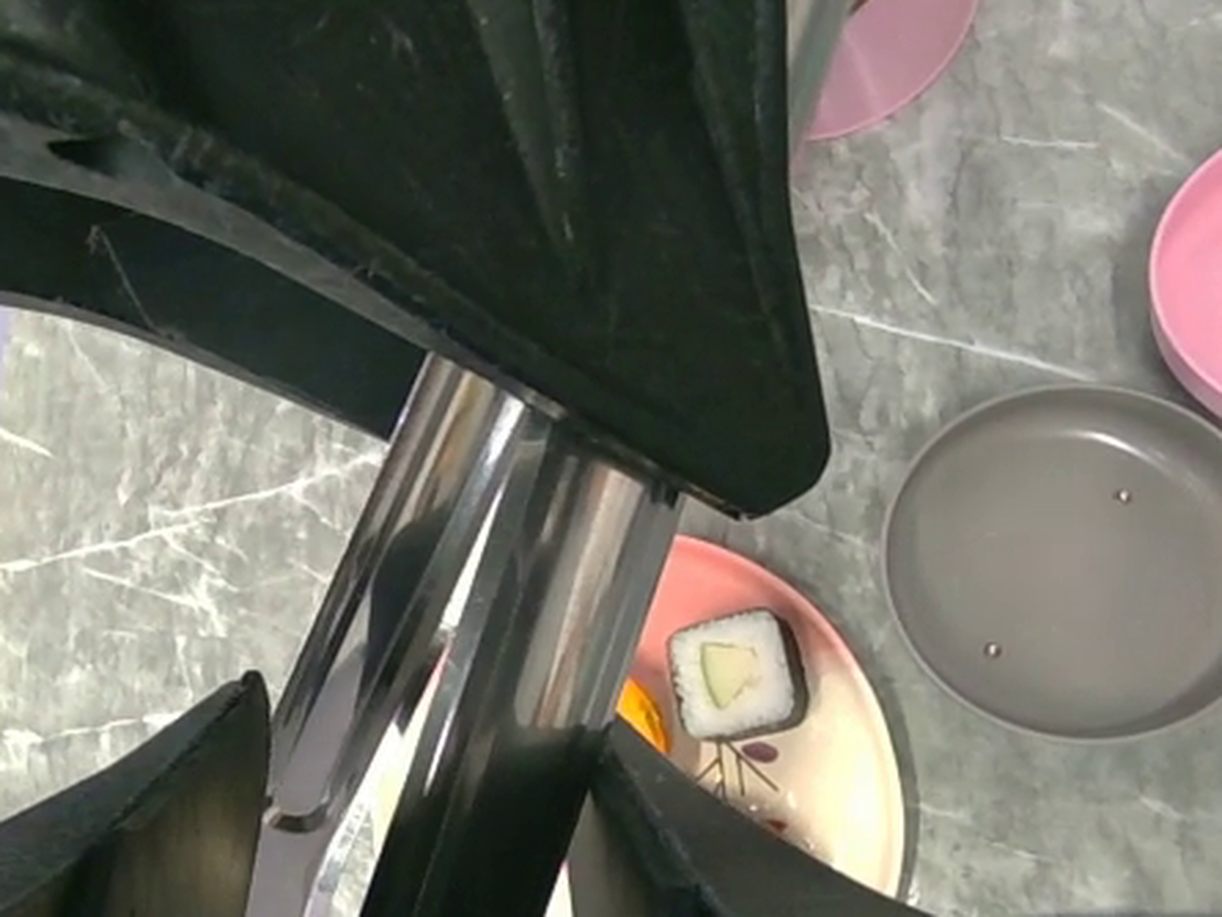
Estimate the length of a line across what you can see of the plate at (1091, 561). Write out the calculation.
Real span ≈ 11.0 cm
Opposite edges: (1088, 388), (1088, 739)
Apparent span = 739 - 388 = 351 px
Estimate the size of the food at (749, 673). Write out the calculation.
Real span ≈ 4.4 cm
Opposite edges: (673, 688), (800, 664)
Apparent span = √((800 - 673)² + (688 - 664)²) = 129 px
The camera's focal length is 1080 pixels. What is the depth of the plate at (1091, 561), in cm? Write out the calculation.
Distance from the camera = focal length · real span / apparent span = 1080 · 11.0 / 351 = 33.8 cm
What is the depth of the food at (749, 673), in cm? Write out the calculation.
Distance from the camera = focal length · real span / apparent span = 1080 · 4.4 / 129 = 36.8 cm
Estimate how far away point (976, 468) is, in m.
0.360
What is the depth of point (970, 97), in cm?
38.9
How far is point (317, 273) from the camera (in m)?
0.092
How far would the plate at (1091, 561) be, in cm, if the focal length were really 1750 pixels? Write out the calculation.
Distance from the camera = focal length · real span / apparent span = 1750 · 11.0 / 351 = 54.8 cm
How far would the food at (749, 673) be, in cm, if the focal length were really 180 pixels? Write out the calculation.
Distance from the camera = focal length · real span / apparent span = 180 · 4.4 / 129 = 6.1 cm
